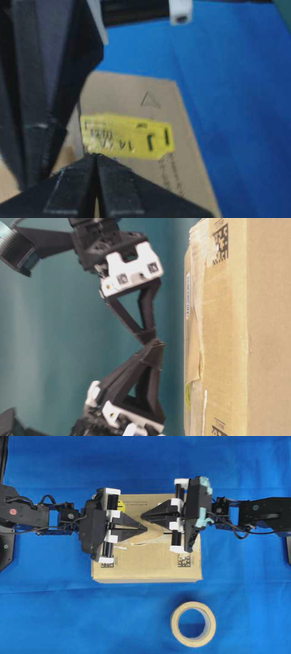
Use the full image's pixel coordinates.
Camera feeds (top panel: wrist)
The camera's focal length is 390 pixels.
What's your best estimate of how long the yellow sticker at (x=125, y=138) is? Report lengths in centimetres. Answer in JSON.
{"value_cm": 6.1}

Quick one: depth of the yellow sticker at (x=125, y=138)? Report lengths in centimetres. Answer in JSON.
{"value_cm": 25.0}

